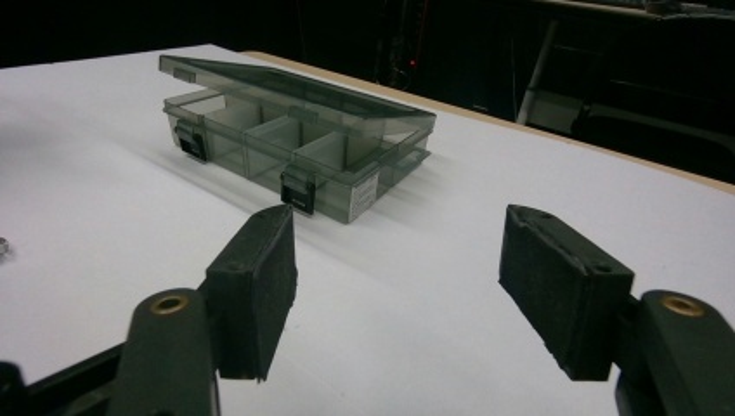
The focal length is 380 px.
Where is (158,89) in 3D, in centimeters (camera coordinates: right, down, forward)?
(-25.2, -14.3, 45.4)

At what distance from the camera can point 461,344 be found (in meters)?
0.190

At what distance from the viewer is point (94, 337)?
175mm

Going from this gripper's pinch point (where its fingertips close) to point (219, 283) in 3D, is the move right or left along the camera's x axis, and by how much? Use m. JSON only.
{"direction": "left", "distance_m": 0.035}

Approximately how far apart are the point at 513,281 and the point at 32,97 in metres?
0.517

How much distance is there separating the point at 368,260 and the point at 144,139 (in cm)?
25.1

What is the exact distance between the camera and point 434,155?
37.1 centimetres

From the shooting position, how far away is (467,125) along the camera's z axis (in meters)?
0.443

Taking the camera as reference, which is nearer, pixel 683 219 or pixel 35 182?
pixel 35 182

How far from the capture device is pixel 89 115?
377mm

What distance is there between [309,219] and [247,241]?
18.9 cm

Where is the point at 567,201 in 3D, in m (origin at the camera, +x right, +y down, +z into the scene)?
(0.170, -0.004, 0.317)

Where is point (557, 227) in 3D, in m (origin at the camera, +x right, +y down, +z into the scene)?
(0.043, 0.005, 0.085)

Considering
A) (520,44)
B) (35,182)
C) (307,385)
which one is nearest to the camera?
(307,385)

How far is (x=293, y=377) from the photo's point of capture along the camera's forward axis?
0.551 ft

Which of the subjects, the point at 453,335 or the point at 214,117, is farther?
the point at 214,117

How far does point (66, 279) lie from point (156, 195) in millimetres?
87

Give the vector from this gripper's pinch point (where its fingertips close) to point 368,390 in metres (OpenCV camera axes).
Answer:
(-0.008, 0.075, 0.054)

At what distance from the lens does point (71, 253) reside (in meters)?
0.218

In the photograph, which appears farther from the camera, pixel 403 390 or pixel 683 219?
pixel 683 219

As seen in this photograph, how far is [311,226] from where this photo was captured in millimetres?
259

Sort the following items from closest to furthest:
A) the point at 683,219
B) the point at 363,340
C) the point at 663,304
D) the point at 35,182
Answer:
the point at 663,304 < the point at 363,340 < the point at 35,182 < the point at 683,219

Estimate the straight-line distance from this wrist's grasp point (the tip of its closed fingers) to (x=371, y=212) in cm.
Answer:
16.8

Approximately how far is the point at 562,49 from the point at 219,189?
1.636 m

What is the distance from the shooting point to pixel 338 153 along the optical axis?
1.001ft

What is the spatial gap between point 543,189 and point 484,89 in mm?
1615

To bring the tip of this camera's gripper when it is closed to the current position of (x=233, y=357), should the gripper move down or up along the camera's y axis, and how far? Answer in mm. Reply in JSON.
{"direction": "down", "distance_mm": 21}
